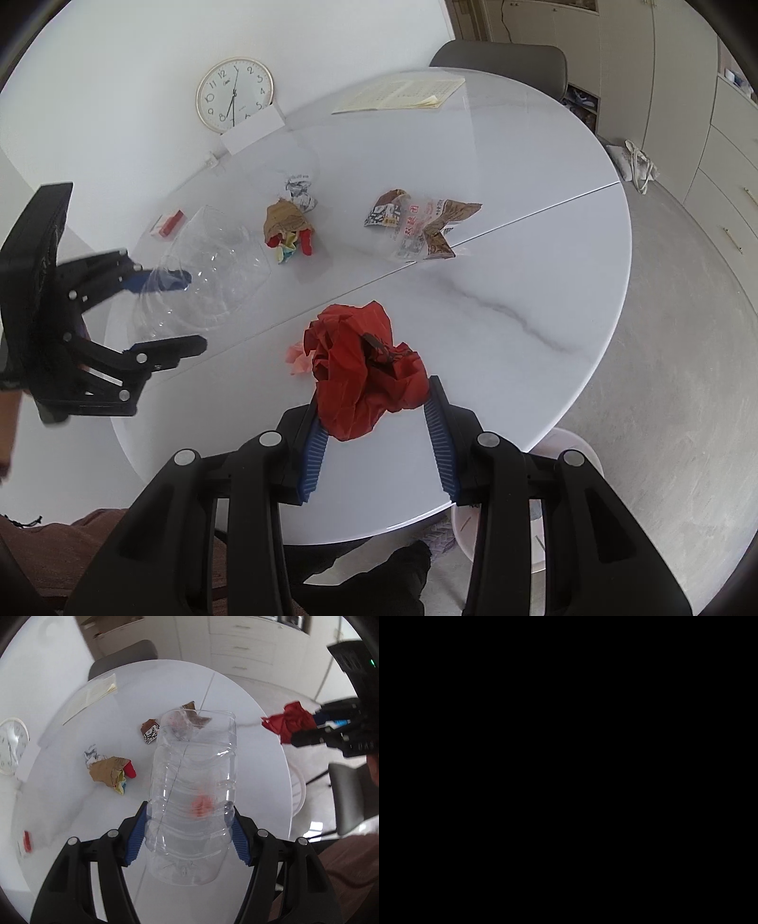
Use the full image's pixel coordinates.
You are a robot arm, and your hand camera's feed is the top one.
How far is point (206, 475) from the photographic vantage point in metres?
0.061

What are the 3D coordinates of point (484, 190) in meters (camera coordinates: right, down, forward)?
(0.139, -0.159, 0.342)

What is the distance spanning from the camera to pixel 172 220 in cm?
62.1

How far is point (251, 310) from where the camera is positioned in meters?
0.365

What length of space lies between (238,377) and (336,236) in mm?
221

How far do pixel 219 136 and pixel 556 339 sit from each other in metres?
1.051

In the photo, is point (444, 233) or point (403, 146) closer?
point (444, 233)

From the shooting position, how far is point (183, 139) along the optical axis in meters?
0.683

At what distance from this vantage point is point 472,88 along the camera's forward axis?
519 millimetres

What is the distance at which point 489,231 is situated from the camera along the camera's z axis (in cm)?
30.9

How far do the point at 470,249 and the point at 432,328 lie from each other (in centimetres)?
10.2

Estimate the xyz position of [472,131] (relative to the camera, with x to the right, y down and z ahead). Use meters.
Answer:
(0.165, -0.317, 0.422)

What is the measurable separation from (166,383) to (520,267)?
0.510m

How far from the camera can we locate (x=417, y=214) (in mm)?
313

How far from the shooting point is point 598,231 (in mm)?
263

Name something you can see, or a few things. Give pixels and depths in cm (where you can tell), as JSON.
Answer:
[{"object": "crumpled red wrapper", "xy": [364, 365], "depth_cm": 9.2}, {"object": "clock", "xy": [234, 94], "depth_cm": 61.6}, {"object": "booklet", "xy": [398, 94], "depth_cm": 59.1}, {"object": "white round table", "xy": [520, 284], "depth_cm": 26.6}, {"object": "small pink scrap", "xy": [299, 357]}, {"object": "crumpled printed paper", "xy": [300, 190], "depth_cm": 40.8}]

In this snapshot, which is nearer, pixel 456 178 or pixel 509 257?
pixel 509 257

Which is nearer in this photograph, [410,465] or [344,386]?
[344,386]
